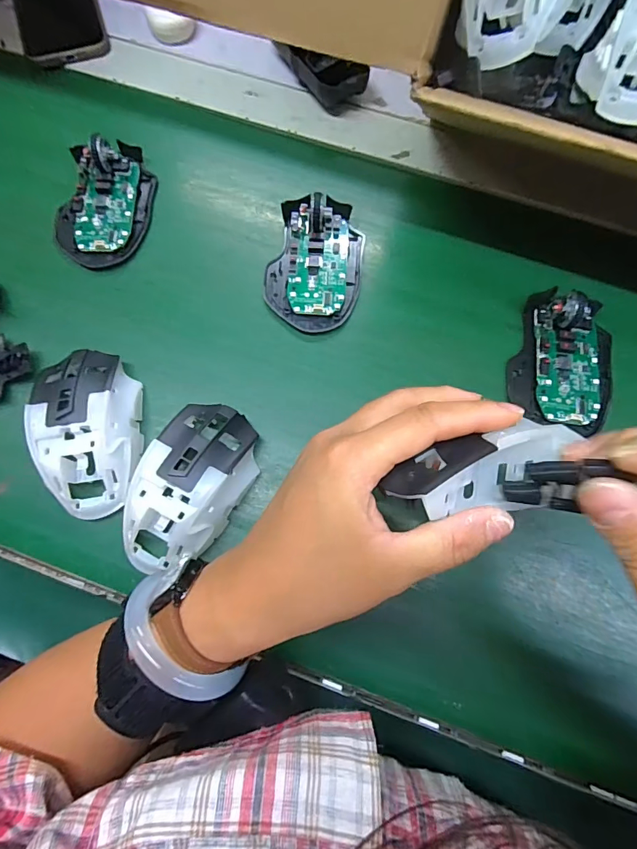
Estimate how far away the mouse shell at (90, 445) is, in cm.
28.2
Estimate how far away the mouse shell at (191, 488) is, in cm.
27.3
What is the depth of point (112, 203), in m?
0.324
